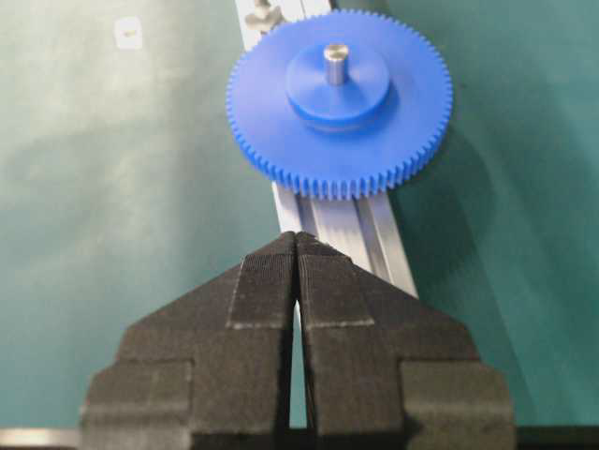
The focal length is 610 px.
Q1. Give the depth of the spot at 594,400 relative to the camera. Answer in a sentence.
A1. The depth of the spot at 594,400 is 28.8 cm.

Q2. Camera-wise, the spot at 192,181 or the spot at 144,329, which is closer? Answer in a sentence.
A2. Between the spot at 144,329 and the spot at 192,181, the nearer to the camera turns out to be the spot at 144,329.

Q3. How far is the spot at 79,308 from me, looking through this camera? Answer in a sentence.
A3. The spot at 79,308 sits 33.4 cm from the camera.

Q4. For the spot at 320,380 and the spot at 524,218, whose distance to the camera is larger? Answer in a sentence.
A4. Looking at the spot at 320,380 and the spot at 524,218, the one further back is the spot at 524,218.

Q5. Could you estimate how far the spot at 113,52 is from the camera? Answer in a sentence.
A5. The distance from the camera to the spot at 113,52 is 42.4 cm.

